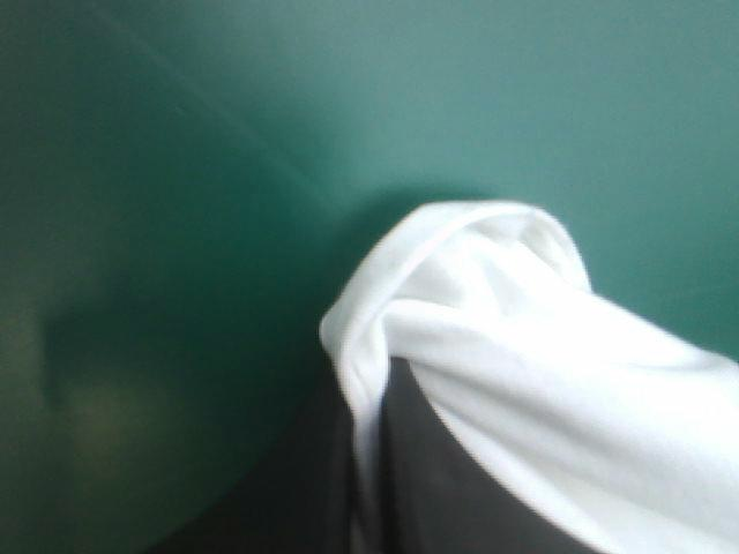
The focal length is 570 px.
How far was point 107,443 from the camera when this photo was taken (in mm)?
120

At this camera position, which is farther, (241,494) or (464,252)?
(464,252)

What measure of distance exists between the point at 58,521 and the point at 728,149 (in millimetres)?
164

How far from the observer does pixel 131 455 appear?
0.398 ft

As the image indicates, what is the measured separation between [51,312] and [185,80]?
0.172ft

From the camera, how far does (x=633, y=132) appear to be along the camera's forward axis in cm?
12.2

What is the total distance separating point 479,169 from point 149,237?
68mm

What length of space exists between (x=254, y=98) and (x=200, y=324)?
0.154 feet

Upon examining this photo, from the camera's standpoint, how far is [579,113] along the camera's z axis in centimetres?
12.0

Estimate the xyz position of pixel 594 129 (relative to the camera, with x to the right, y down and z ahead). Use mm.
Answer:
(48, -25, 121)

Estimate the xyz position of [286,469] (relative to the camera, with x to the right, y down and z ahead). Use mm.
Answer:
(-10, 29, 77)

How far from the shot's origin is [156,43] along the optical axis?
4.19 inches

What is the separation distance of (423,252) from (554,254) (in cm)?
3.0

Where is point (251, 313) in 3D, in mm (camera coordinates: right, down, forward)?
(-24, 13, 119)

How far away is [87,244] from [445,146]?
73mm

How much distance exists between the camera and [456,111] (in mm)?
116

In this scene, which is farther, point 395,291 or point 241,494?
point 395,291

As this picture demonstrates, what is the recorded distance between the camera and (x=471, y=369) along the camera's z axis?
0.12 m

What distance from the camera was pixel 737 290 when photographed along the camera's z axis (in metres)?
0.13

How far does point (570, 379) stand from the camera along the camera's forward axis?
0.12 meters
